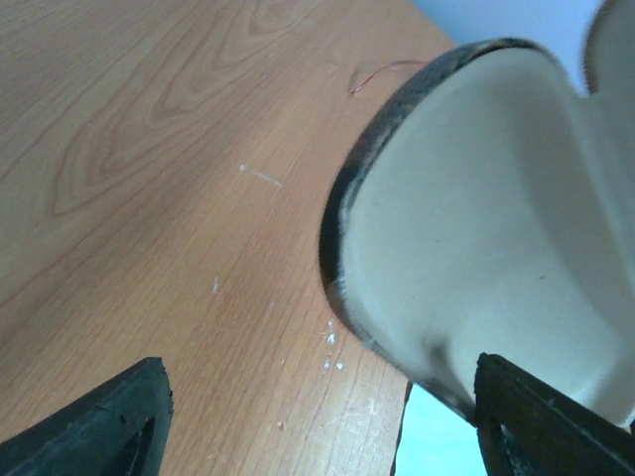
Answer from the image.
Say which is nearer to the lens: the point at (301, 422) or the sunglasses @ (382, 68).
The point at (301, 422) is nearer.

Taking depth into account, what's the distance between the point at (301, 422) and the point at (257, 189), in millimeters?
My estimate is 149 millimeters.

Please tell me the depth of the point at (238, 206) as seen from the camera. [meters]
0.252 meters, roughly.

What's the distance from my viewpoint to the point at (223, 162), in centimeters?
The depth is 26.3 centimeters.

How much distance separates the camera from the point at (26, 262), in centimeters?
It's about 17.7 centimeters away.

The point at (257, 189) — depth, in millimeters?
Close to 267 millimeters.

